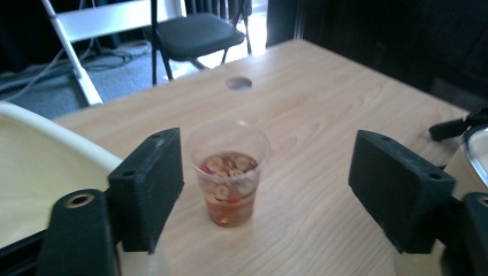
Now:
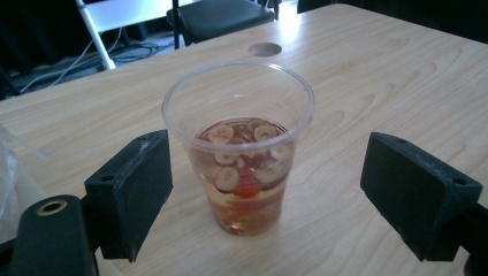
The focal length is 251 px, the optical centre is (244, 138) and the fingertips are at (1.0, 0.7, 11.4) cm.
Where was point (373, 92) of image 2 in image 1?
[318, 122]
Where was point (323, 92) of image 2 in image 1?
[283, 122]
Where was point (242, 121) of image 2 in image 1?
[227, 155]
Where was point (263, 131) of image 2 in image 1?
[241, 162]
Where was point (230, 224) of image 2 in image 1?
[221, 220]
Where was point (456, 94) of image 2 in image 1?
[373, 123]
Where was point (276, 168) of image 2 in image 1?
[250, 185]
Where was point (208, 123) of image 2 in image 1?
[206, 156]
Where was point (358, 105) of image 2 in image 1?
[307, 132]
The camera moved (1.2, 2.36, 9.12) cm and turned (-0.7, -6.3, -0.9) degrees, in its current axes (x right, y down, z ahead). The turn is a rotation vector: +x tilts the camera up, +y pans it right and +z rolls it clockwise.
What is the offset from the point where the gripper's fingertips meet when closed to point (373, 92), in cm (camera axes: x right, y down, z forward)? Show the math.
Same point in image 1: (318, 122)
Lens distortion: small
With the camera's turn undone = (318, 122) rotated by (0.7, 6.3, 0.9) degrees = (349, 120)
Shift in y = 120 - 92 = 28 px
Pixels from centre = 120 - 138 = -18 px
Depth = (focal length × move down - pixels from centre × move ahead) / shift = (251 × 2.36 - (-18) × 9.12) / 28 = (592.36 - (-164.16)) / 28 = 756.52 / 28 = 27.0 cm
Right of the camera = (x - centre x) × depth / focal length = (373 - 244) × 27.0 / 251 = 13.9 cm
Down from the camera = (y - centre y) × depth / focal length = (92 - 138) × 27.0 / 251 = -4.9 cm
Offset = (right, down, depth) - fingertips = (13.9, -4.9, 27.0) - (1.0, 0.7, 11.4) = (12.9, -5.6, 15.6) cm
Is that point where the fingertips would close? no
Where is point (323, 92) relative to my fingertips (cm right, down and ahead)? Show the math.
Same point in image 1: (283, 122)
Lens distortion: small
With the camera's turn undone = (283, 122) rotated by (0.7, 6.3, 0.9) degrees = (312, 119)
Shift in y = 119 - 92 = 27 px
Pixels from centre = 119 - 138 = -19 px
Depth = (focal length × move down - pixels from centre × move ahead) / shift = (251 × 2.36 - (-19) × 9.12) / 27 = (592.36 - (-173.28)) / 27 = 765.64 / 27 = 28.4 cm
Right of the camera ≈ 9.1 cm
Down from the camera ≈ -5.2 cm
Offset = (right, down, depth) - fingertips = (9.1, -5.2, 28.4) - (1.0, 0.7, 11.4) = (8.1, -5.9, 17.0) cm
Is that point where the fingertips would close? no
